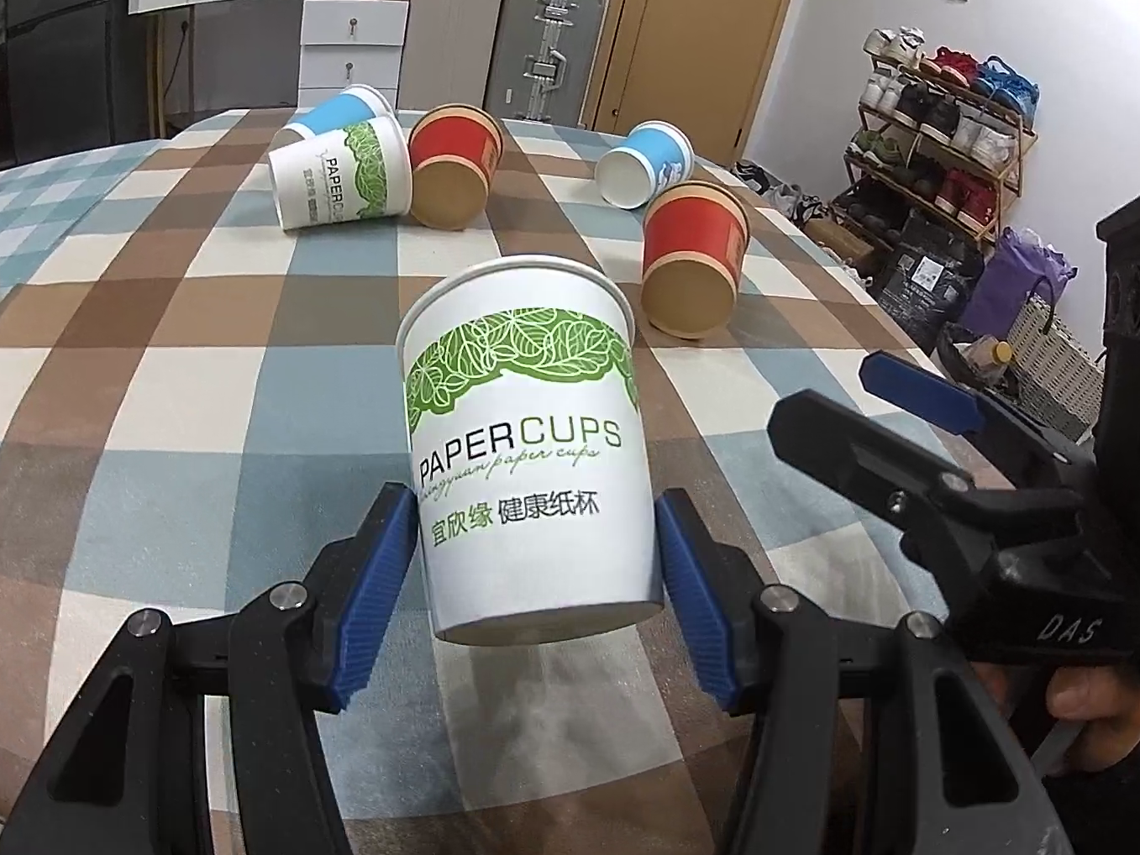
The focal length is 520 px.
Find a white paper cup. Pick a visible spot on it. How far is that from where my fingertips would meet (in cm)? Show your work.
Where the fingertips would meet: at (533, 496), depth ≈ 13.1 cm
White paper cup: at (527, 448), depth ≈ 10.5 cm
Ahead = object depth - fingertip depth = 10.5 - 13.1 = -2.6 cm
Right of the fingertips ≈ -0.1 cm
Down from the fingertips ≈ -1.7 cm
Straight-line distance = sqrt(ahead^2 + right^2 + down^2) = sqrt((-2.6)^2 + (-0.1)^2 + (-1.7)^2) = 3.1 cm
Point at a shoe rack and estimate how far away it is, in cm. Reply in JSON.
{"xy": [942, 146], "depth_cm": 115.4}
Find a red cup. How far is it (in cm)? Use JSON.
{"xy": [455, 167], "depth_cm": 30.8}
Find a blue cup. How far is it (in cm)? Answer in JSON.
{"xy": [644, 163], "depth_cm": 40.1}
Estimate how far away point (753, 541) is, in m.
0.188
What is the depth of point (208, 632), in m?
0.067
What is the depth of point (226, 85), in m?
1.610
